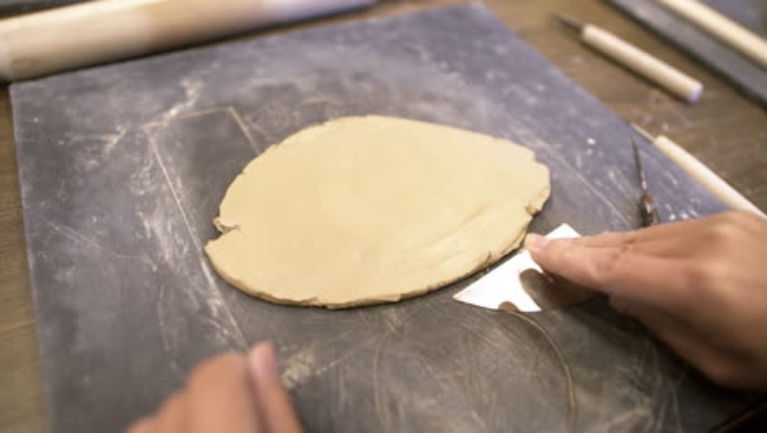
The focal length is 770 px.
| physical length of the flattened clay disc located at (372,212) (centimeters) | 22 |
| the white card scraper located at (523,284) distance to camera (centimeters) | 47 |
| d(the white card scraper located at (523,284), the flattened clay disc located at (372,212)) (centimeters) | 10 |
